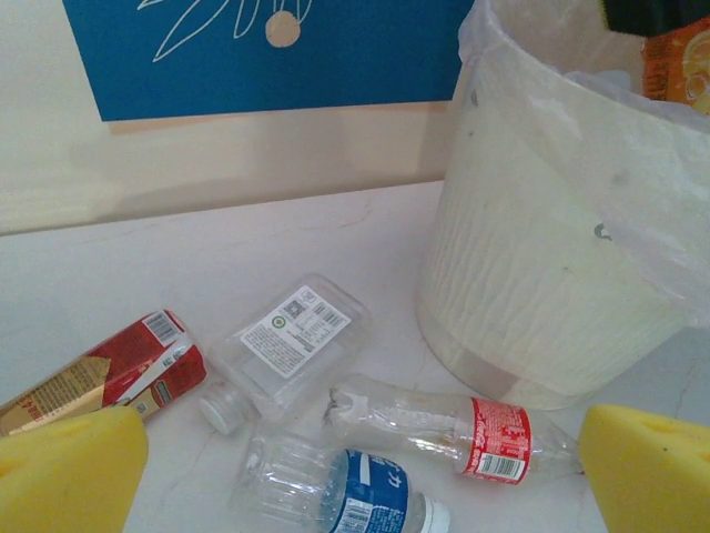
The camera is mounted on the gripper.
<question>If you numbered the flat white-labelled bottle seen at (283,339) and the red-labelled bottle seen at (444,428) from left to right, which would get number 1: the red-labelled bottle seen at (444,428) or the flat white-labelled bottle seen at (283,339)?</question>
<answer>the flat white-labelled bottle</answer>
<question>If this photo were rotated 180 degrees, which side of the red-labelled bottle seen at (444,428) would the red pack seen at (105,378) be on: left or right?</question>
<answer>right</answer>
<question>If a pointer moved straight across the picture from right to left, would it pass the flat white-labelled bottle seen at (283,339) before the red pack seen at (105,378)?</question>
<answer>yes</answer>
